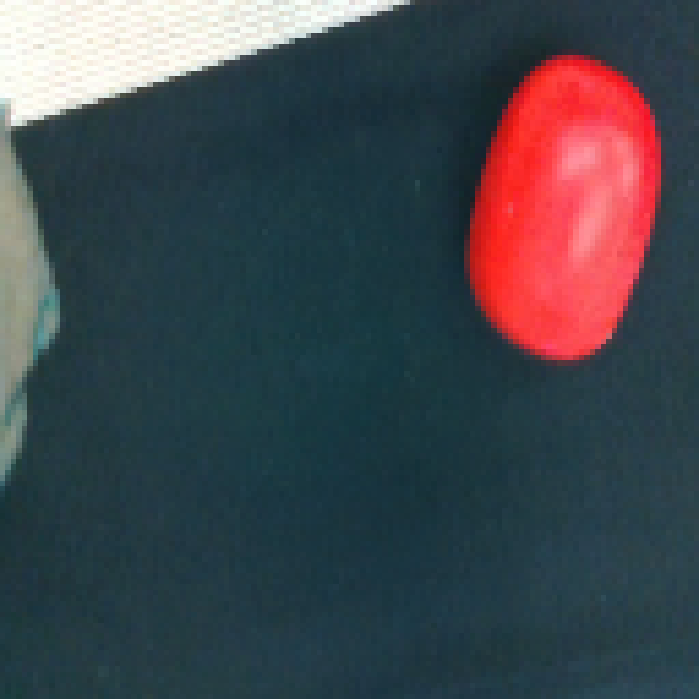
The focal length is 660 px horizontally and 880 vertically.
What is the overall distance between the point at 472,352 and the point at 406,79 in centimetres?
7.3

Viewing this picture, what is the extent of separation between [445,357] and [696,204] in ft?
0.29

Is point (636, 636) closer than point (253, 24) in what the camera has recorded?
No

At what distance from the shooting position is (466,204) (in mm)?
213

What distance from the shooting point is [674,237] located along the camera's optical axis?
0.22 meters

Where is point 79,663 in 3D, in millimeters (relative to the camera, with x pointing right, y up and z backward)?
(-111, -95, -276)

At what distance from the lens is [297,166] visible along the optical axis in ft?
0.68

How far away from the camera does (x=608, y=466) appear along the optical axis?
249mm

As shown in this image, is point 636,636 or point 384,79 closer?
point 384,79

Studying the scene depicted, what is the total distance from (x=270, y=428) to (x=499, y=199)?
0.10m

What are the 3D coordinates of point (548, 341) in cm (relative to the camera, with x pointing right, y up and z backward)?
(5.7, 0.3, -19.1)

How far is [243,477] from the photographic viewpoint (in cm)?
24.7

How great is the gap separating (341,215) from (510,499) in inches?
4.15

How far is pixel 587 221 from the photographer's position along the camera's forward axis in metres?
0.18

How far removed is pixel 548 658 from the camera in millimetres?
280

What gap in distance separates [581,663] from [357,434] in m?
0.13

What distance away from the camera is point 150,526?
9.96 inches

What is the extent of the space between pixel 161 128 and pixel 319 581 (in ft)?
0.46

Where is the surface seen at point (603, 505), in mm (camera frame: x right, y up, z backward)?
(97, -42, -255)

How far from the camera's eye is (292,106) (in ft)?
0.66
